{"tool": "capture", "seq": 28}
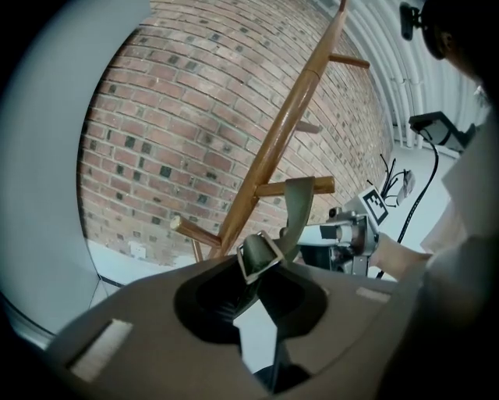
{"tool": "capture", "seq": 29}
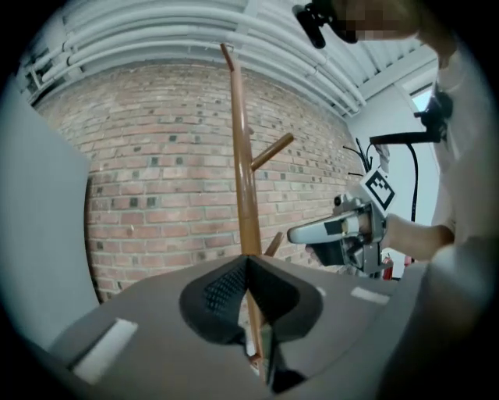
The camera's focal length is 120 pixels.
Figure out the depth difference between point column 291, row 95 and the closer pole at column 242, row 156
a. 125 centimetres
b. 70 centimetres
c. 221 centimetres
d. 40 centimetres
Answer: b
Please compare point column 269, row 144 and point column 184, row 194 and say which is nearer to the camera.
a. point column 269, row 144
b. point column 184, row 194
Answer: b
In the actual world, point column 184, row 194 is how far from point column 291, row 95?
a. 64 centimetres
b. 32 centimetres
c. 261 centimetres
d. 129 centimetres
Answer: d
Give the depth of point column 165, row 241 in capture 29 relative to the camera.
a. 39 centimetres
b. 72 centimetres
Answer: a
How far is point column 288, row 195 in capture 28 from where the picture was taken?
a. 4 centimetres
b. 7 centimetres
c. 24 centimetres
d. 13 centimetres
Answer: d
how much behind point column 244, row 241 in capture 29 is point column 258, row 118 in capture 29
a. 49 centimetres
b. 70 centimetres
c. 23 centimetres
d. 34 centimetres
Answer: a
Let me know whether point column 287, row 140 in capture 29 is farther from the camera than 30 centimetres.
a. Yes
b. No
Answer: b
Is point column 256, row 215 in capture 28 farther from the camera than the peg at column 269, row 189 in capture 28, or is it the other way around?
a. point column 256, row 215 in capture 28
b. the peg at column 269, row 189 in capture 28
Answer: a
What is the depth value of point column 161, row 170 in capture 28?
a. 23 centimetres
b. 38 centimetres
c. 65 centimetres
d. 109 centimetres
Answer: b
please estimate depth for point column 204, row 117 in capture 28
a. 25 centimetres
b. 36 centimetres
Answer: b
